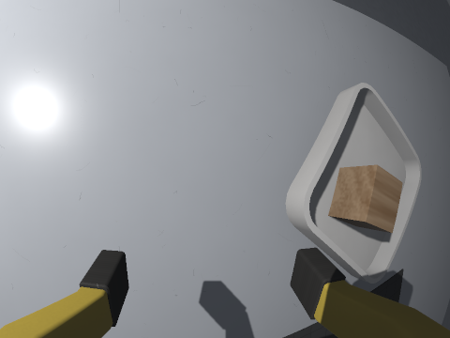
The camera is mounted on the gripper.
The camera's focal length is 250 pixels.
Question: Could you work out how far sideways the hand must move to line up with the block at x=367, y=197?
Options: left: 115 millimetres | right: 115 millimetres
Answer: right: 115 millimetres

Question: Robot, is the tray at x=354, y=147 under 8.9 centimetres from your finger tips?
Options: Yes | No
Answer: No

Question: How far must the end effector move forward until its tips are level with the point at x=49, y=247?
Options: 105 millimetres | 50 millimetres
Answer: 50 millimetres

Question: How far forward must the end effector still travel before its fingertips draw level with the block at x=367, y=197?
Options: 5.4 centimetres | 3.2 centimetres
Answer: 5.4 centimetres

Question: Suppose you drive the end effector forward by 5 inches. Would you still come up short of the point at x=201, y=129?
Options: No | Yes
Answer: No

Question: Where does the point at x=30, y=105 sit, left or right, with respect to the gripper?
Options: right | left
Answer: left

